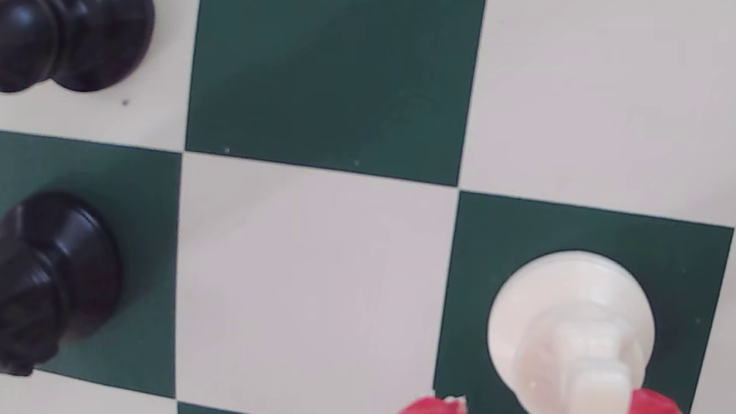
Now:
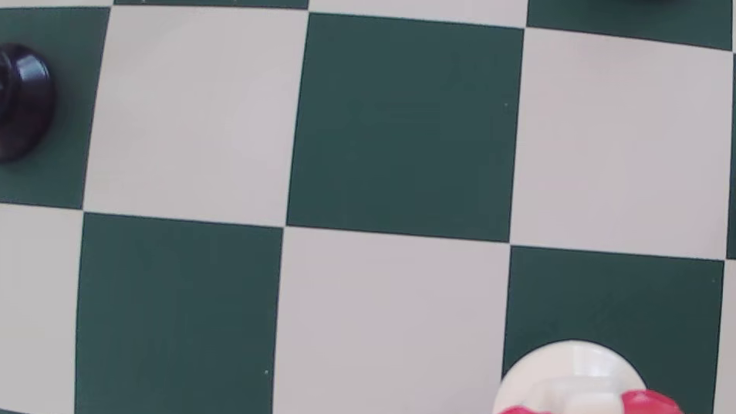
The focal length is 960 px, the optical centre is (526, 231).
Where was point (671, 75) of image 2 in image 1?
out of view
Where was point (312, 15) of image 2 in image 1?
[465, 193]
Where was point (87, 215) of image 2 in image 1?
[183, 405]
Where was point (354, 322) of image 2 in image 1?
out of view
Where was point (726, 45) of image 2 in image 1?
out of view
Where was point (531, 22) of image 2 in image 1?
out of view
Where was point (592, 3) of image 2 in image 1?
out of view
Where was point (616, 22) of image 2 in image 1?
out of view
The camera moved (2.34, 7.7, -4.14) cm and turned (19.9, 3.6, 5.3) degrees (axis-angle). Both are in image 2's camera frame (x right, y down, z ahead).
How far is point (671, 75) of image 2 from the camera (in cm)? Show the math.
In image 1: out of view, so can't triangulate
Depth by eye ≈ 16.8 cm
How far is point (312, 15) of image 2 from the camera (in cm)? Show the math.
In image 1: (465, 193)
Lens distortion: too large to triangulate
Depth by eye ≈ 16.1 cm
